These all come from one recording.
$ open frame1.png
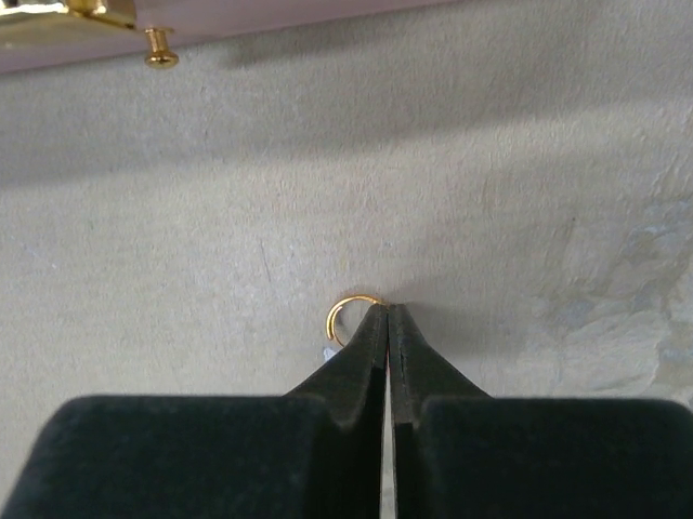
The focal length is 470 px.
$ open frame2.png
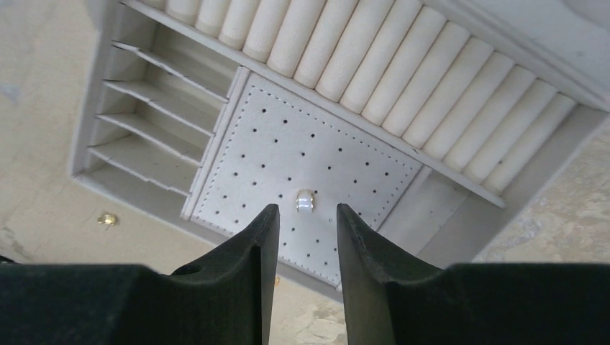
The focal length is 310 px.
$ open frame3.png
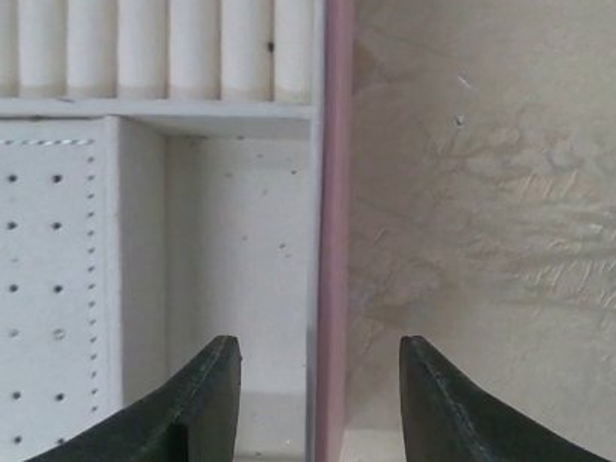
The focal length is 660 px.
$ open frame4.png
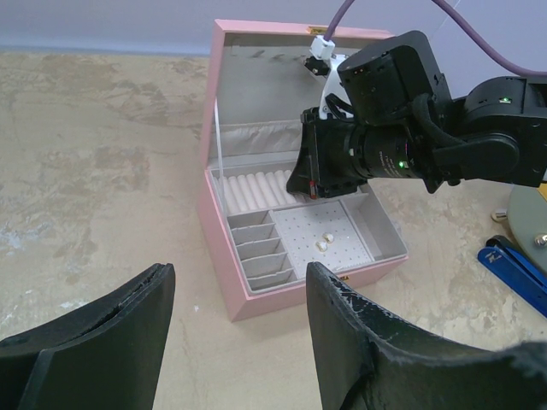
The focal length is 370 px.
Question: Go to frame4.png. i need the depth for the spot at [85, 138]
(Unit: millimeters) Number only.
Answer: 516

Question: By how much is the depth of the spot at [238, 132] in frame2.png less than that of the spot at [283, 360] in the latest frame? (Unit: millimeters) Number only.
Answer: 267

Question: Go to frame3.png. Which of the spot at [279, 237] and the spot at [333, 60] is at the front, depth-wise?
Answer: spot at [333, 60]

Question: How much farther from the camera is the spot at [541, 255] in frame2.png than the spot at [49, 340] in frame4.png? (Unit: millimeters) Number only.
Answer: 201

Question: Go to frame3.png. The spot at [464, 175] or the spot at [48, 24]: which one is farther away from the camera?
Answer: spot at [464, 175]

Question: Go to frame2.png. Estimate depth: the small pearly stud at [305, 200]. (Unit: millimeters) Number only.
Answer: 175

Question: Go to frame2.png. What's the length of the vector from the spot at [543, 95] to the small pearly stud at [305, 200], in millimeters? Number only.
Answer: 132

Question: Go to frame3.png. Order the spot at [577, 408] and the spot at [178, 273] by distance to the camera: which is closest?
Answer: spot at [178, 273]

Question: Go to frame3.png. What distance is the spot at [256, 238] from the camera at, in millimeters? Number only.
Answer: 190

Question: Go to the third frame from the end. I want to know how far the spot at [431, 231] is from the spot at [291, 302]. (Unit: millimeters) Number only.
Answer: 164

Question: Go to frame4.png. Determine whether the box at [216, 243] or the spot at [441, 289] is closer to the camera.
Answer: box at [216, 243]

